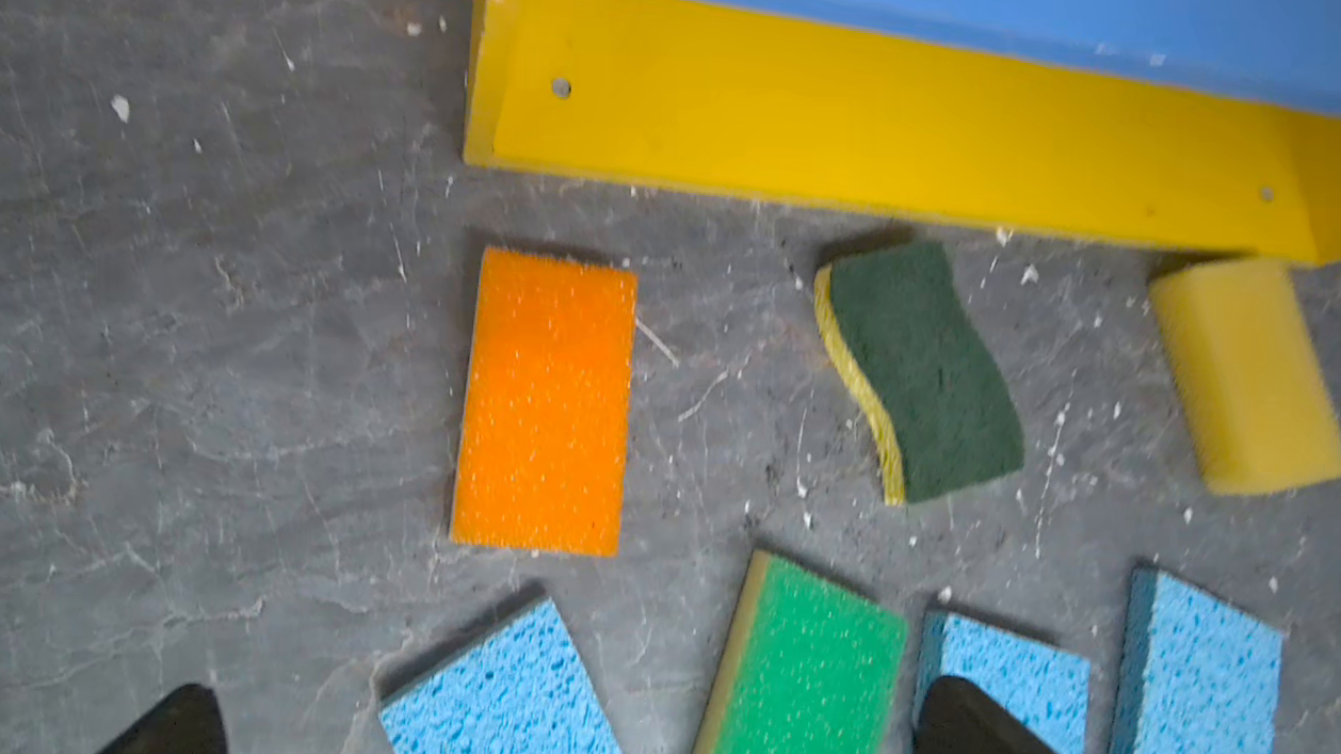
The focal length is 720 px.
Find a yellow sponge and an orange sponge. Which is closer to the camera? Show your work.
Yellow sponge: at (1239, 346), depth ~ 37.2 cm
Orange sponge: at (549, 364), depth ~ 30.1 cm
Compare the depths: 30.1 < 37.2
Closer: orange sponge
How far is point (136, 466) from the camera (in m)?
0.28
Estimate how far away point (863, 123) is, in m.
0.37
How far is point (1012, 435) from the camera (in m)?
0.34
